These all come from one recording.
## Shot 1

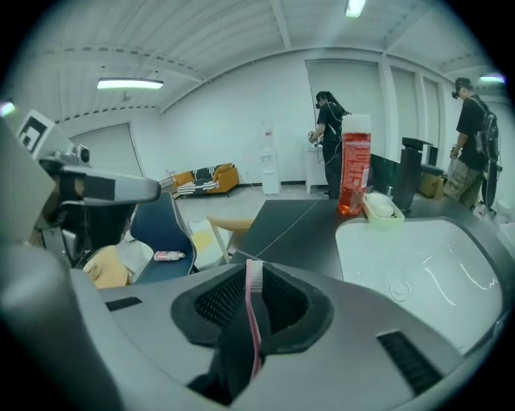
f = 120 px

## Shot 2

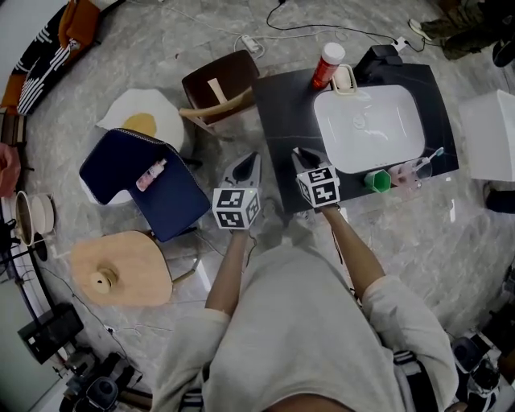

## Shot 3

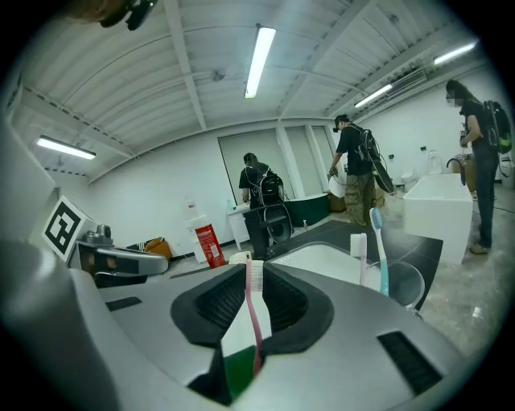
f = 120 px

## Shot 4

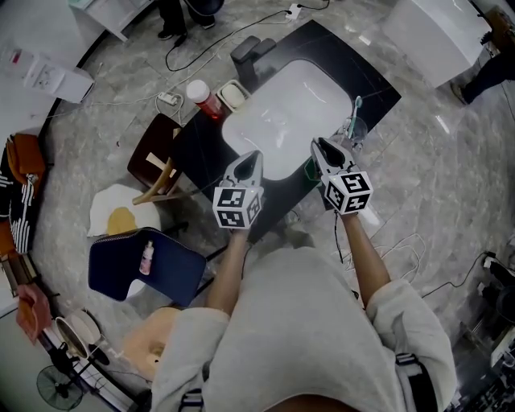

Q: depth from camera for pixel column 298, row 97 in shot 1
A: ~5.8 ft.
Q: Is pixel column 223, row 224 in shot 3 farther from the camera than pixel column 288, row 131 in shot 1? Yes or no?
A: Yes.
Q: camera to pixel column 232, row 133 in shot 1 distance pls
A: ~8.2 ft.
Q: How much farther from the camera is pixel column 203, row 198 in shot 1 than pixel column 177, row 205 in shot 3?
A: 1.4 ft.
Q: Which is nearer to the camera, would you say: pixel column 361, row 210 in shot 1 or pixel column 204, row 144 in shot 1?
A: Pixel column 361, row 210 in shot 1.
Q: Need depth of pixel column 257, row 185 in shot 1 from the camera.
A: ~9.5 ft.
